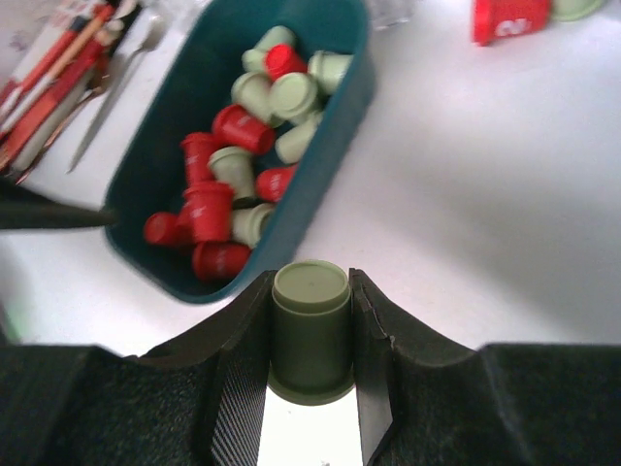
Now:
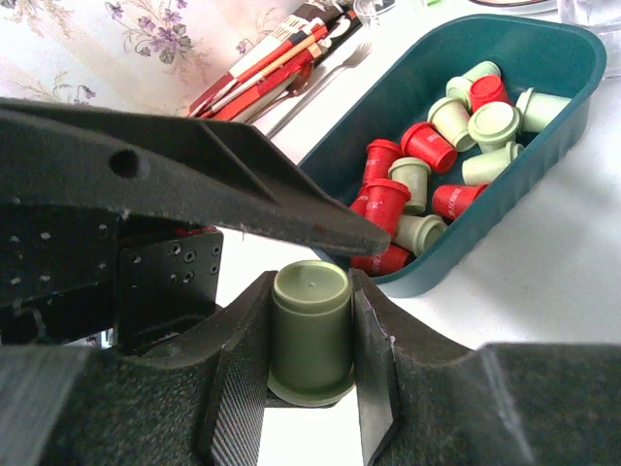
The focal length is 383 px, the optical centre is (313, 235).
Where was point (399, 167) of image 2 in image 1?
[217, 161]
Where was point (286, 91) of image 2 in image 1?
[88, 91]
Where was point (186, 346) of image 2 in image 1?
on the gripper
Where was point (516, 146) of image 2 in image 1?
[320, 114]
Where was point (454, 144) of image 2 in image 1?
[265, 123]
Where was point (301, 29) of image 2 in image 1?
[80, 12]
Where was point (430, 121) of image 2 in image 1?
[236, 103]
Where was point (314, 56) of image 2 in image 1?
[105, 44]
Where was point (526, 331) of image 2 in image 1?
hidden
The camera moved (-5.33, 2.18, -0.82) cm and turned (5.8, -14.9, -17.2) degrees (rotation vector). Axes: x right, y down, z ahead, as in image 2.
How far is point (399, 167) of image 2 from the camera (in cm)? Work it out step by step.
Same point in image 1: (217, 161)
Lens distortion: small
With the camera's turn undone = (217, 161) rotated by (-5.8, 14.9, 17.2) degrees = (337, 192)
Shift in x = 337 - 399 = -62 px
Pixels from centre = 337 - 313 = 24 px
Depth = (focal length × move right - pixels from centre × move ahead) / shift = (383 × (-5.33) - 24 × (-0.82)) / (-62) = (-2041.39 - (-19.68)) / (-62) = -2021.71 / (-62) = 32.6 cm
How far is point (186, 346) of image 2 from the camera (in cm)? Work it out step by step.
Same point in image 1: it moves with the camera, so can't triangulate
Estimated depth ≈ 7.7 cm
